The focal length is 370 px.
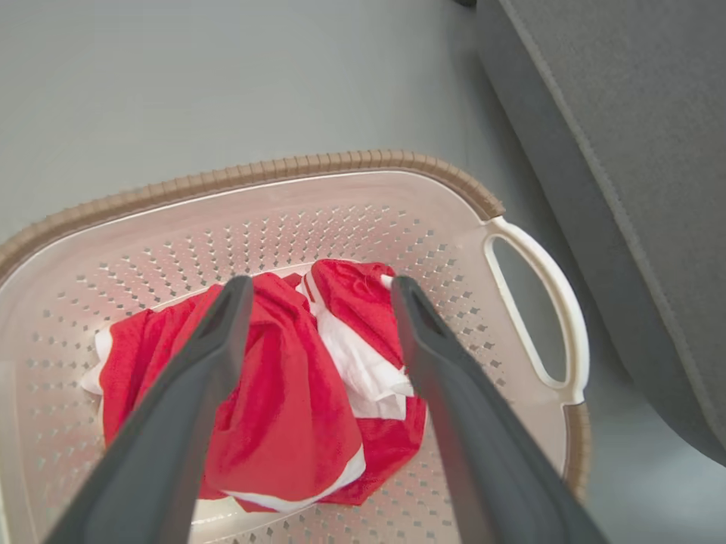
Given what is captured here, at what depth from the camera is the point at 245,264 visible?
0.906ft

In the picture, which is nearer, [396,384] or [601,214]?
[396,384]

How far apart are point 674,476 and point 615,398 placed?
104 millimetres

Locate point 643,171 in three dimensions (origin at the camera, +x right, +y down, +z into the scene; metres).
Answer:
(0.210, -0.075, 0.283)

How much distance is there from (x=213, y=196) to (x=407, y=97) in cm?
32.5

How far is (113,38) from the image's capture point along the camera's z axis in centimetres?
36.0

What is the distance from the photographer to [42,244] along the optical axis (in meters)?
0.16

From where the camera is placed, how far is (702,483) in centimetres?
40.1

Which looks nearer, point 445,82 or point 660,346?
point 660,346

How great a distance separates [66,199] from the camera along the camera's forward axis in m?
0.31

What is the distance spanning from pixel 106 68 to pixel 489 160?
434 mm

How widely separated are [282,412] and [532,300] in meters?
0.31

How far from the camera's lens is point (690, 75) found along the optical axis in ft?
0.79

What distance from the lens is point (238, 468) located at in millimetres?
188

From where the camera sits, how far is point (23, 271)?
15.8 cm

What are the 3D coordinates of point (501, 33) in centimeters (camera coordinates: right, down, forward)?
(14.2, -24.5, 37.6)

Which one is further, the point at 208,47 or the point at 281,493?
the point at 208,47

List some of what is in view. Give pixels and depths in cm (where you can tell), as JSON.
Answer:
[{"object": "clothing", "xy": [298, 409], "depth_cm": 19.9}, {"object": "basket", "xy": [306, 162]}]
